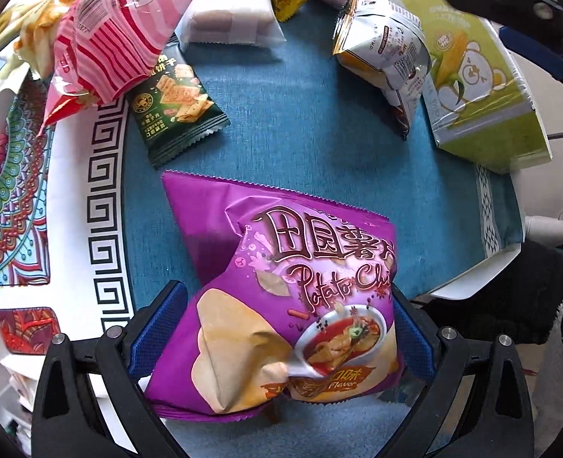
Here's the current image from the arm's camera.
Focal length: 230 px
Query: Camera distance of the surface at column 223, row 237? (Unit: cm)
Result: 8.5
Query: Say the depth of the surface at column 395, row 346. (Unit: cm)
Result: 8.5
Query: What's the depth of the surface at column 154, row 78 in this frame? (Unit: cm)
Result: 11.1
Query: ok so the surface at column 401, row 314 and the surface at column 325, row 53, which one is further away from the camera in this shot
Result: surface at column 325, row 53
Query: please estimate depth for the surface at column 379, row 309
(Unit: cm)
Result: 8.1
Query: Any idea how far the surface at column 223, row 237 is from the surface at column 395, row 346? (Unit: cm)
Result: 8.8
